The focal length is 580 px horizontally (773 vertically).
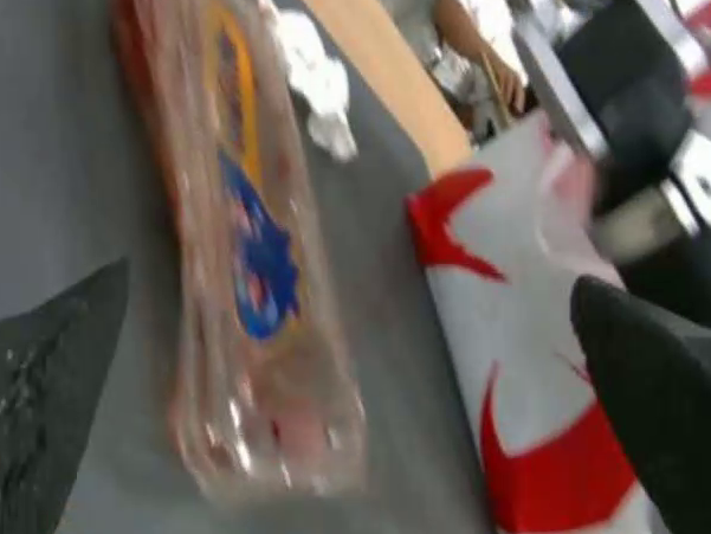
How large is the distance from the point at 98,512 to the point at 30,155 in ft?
0.312

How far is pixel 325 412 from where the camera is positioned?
23.3 cm

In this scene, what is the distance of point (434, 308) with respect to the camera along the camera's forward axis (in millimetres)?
508

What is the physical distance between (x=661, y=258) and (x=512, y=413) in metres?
0.244

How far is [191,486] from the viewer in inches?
7.76

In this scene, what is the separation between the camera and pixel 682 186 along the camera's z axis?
18.6 centimetres

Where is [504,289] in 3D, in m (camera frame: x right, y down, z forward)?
(0.111, 0.013, 0.446)

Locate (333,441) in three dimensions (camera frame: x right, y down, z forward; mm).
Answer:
(-10, 53, 231)

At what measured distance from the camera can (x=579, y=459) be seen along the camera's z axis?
15.32 inches

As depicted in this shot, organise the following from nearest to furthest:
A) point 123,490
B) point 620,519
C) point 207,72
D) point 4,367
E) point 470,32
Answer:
1. point 4,367
2. point 123,490
3. point 207,72
4. point 620,519
5. point 470,32

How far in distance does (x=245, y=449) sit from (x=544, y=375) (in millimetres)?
279

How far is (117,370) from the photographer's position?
18.8cm

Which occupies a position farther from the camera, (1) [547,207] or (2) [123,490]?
(1) [547,207]

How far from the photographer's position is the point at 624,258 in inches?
8.17

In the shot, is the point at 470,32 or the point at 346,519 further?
the point at 470,32

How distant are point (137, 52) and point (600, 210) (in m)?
0.185

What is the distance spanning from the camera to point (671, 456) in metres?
0.098

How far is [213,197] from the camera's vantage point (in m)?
0.213

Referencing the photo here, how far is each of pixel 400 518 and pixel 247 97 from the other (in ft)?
0.618

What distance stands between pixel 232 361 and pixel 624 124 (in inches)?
5.32

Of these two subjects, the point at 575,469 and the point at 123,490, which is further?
the point at 575,469

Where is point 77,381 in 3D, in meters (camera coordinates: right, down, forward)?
(-0.051, 0.016, 0.099)

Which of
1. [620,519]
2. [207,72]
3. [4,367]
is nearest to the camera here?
[4,367]
